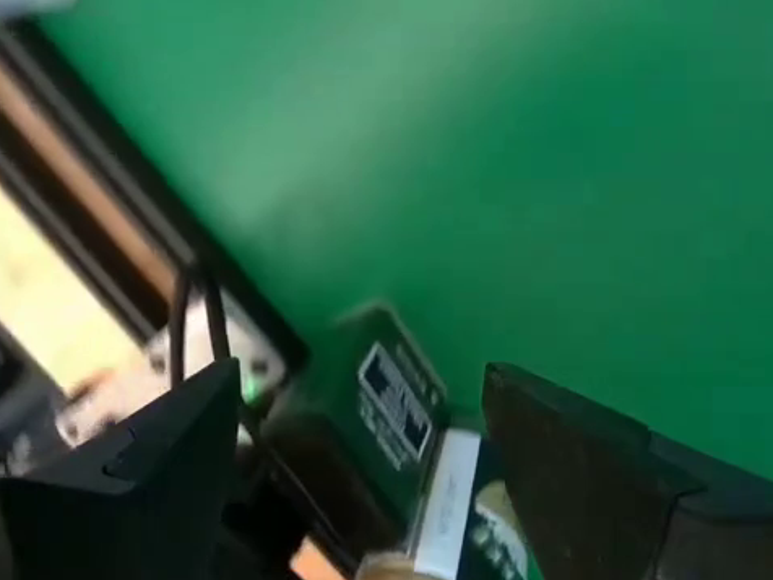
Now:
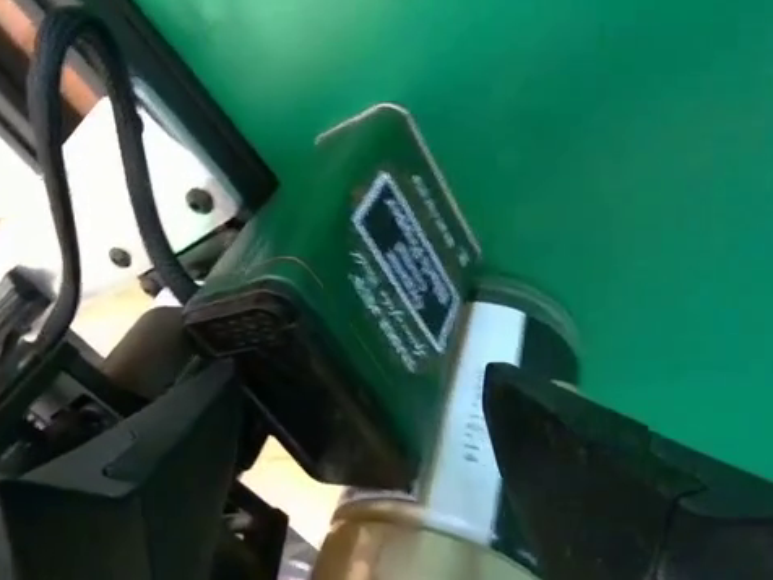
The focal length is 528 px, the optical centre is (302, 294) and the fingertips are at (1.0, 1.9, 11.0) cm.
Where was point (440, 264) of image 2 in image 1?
[417, 401]
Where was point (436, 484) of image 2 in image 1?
[420, 548]
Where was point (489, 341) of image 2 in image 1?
[457, 456]
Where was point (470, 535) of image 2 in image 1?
[444, 578]
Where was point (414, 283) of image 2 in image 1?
[399, 413]
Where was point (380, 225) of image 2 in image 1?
[376, 377]
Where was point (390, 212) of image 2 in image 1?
[382, 368]
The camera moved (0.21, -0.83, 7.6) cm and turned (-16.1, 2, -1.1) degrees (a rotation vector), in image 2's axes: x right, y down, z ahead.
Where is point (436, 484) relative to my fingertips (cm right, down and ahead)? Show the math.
Same point in image 1: (420, 548)
Lens distortion: small
Without the rotation = (420, 548) rotated by (16.1, -2, 1.1) degrees = (388, 384)
Disparity in y = 384 − 484 = -100 px
Pixels from centre = 384 − 294 = 90 px
Depth = (focal length × move down − pixels from centre × move ahead) ÷ disparity = (528 × (-0.83) − 90 × 7.6) ÷ (-100) = (-438.24 − 684) ÷ (-100) = -1122.24 ÷ (-100) = 11.2 cm
Right of the camera = (x − centre x) × depth ÷ focal length = (436 − 302) × 11.2 ÷ 528 = 2.8 cm
Down from the camera = (y − centre y) × depth ÷ focal length = (484 − 294) × 11.2 ÷ 528 = 4.0 cm
Offset = (right, down, depth) − fingertips = (2.8, 4.0, 11.2) − (1.0, 1.9, 11.0) = (1.8, 2.1, 0.2) cm
Would closing now pinch that exact spot? no
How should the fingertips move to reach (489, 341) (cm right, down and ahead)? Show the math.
Same point in image 1: (457, 456)
Lens distortion: small
Without the rotation = (457, 456) rotated by (16.1, -2, 1.1) degrees = (429, 305)
Disparity in x = 429 − 489 = -60 px
Pixels from centre = 429 − 302 = 127 px
Depth = (focal length × move right − pixels from centre × move ahead) ÷ disparity = (528 × 0.21 − 127 × 7.6) ÷ (-60) = (110.88 − 965.2) ÷ (-60) = -854.32 ÷ (-60) = 14.2 cm
Right of the camera = (x − centre x) × depth ÷ focal length = (489 − 302) × 14.2 ÷ 528 = 5.0 cm
Down from the camera = (y − centre y) × depth ÷ focal length = (341 − 294) × 14.2 ÷ 528 = 1.3 cm
Offset = (right, down, depth) − fingertips = (5.0, 1.3, 14.2) − (1.0, 1.9, 11.0) = (4.0, -0.6, 3.2) cm
Would closing now pinch that exact spot? no
